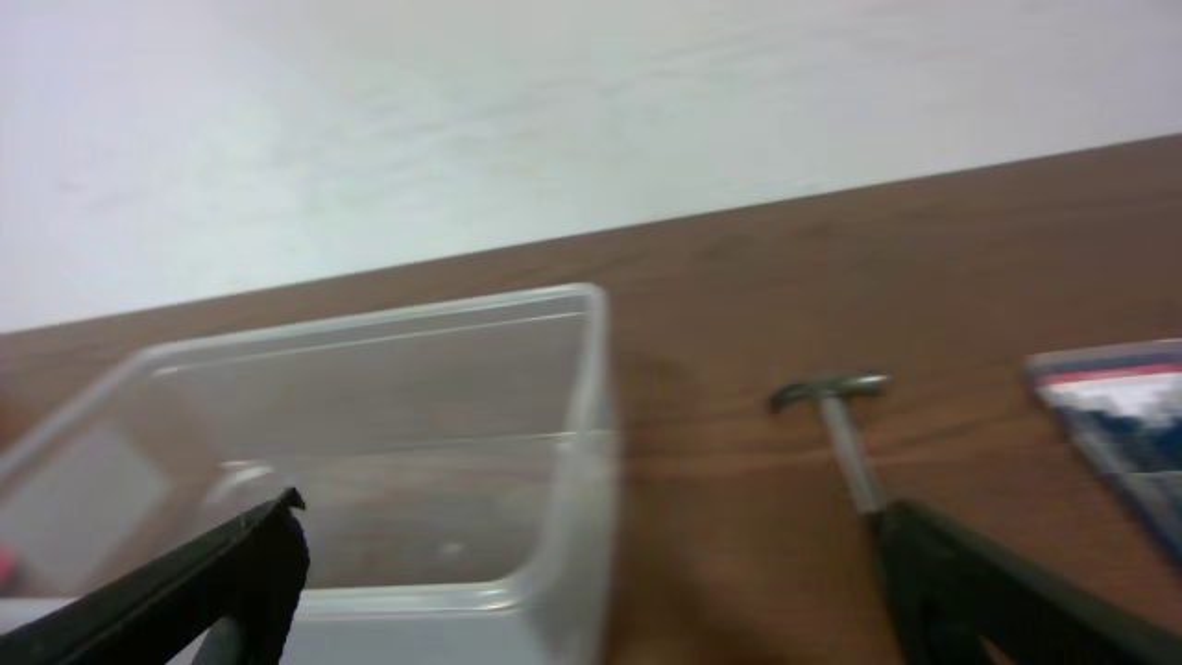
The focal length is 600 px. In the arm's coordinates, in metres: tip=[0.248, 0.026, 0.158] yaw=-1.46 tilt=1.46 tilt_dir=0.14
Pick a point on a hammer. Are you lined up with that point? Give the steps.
Hammer: at (835, 386)
Where the gripper would land if lowered vertically: below the picture
Offset right in the picture: about 0.106 m
Offset up in the picture: about 0.220 m
Picture right, in the arm's axes = (cos(yaw), sin(yaw)) = (cos(-1.46), sin(-1.46)) = (0.111, -0.994)
Picture up, in the arm's axes = (-sin(yaw), cos(yaw)) = (0.994, 0.111)
Move = offset right * picture right + offset up * picture up = 0.106 * (0.111, -0.994) + 0.220 * (0.994, 0.111) = (0.230, -0.081) m
Goal = tip + move = (0.248, 0.026) + (0.230, -0.081) = (0.478, -0.055) m
Distance to move = sqrt(0.230^2 + (-0.081)^2) = 0.244 m
Lined up (within 0.02 m)? 0.244 >= 0.02, so no
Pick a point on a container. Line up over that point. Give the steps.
Container: at (425, 412)
Where the gripper would land if lowered vertically: below the picture
Offset right in the picture: about -0.141 m
Offset up in the picture: about 0.234 m
Picture right, in the arm's axes = (cos(yaw), sin(yaw)) = (cos(-1.46), sin(-1.46)) = (0.111, -0.994)
Picture up, in the arm's axes = (-sin(yaw), cos(yaw)) = (0.994, 0.111)
Move = offset right * picture right + offset up * picture up = -0.141 * (0.111, -0.994) + 0.234 * (0.994, 0.111) = (0.217, 0.166) m
Goal = tip + move = (0.248, 0.026) + (0.217, 0.166) = (0.465, 0.192) m
Distance to move = sqrt(0.217^2 + 0.166^2) = 0.273 m
Lined up before moving (within 0.02 m)? 0.273 >= 0.02, so no
